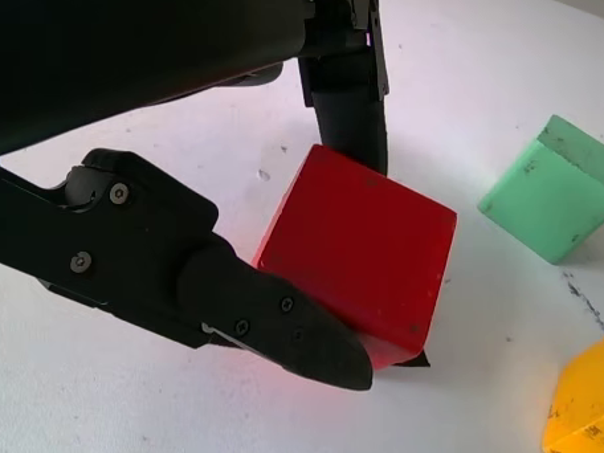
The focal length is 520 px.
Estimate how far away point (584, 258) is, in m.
0.244
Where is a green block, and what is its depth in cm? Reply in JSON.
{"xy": [568, 182], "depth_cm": 21.4}
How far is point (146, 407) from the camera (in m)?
0.129
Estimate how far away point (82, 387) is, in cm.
12.7
